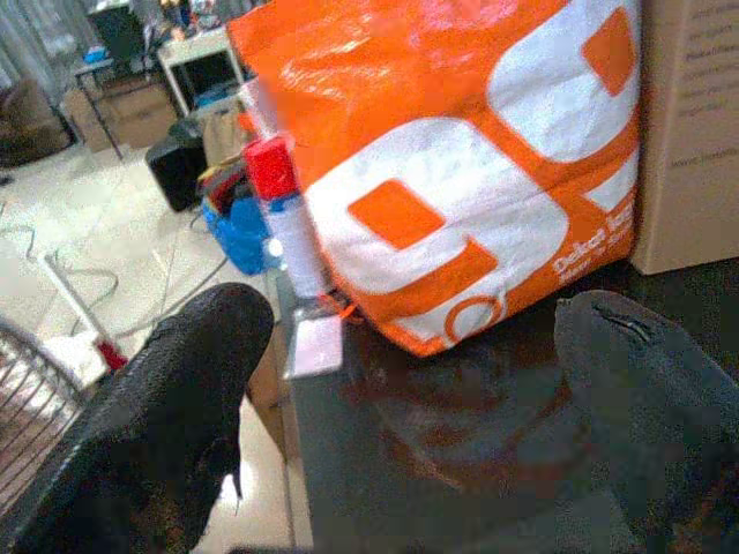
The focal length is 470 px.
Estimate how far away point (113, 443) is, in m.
0.06
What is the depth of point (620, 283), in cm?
46.7
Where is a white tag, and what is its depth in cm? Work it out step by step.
Position in the image: (319, 357)
Endpoints: (296, 347), (341, 345)
Apparent size = sqrt((341 - 296)**2 + (347 - 345)**2) = 45 px
Real size ~ 5.0 cm
Depth = focal length * real size / apparent size = 470 * 5.0 / 45 = 52.2 cm
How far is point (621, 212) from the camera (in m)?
0.42
